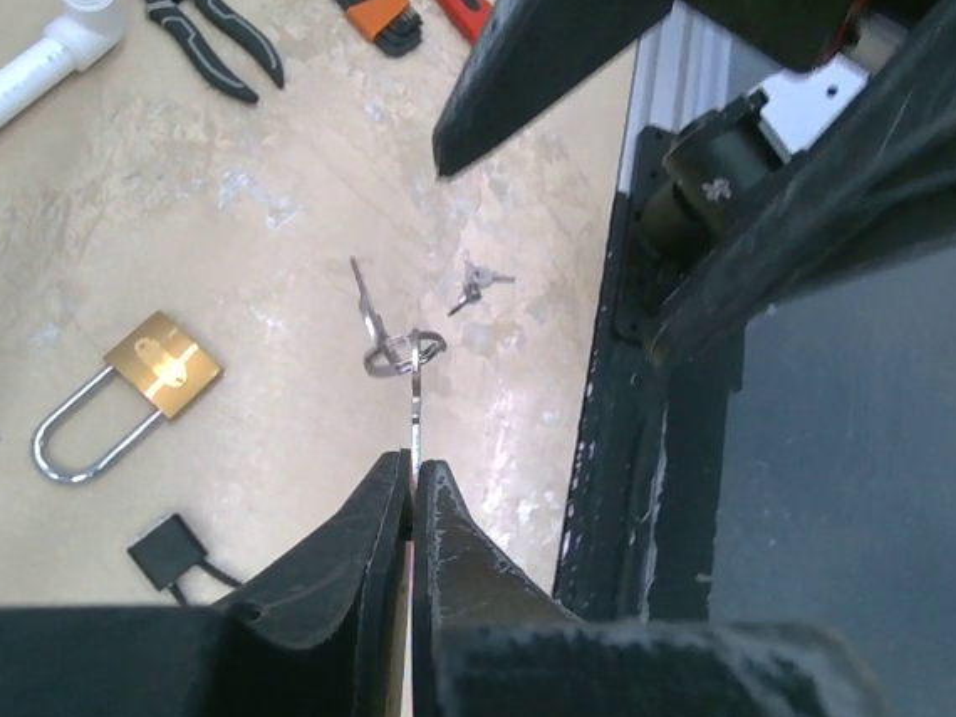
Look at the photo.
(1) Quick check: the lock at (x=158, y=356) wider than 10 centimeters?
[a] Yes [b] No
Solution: b
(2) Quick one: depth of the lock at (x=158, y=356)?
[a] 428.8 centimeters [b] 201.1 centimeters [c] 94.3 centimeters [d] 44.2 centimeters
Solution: d
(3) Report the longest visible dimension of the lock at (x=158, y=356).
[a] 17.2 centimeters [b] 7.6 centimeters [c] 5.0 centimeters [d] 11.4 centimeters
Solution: d
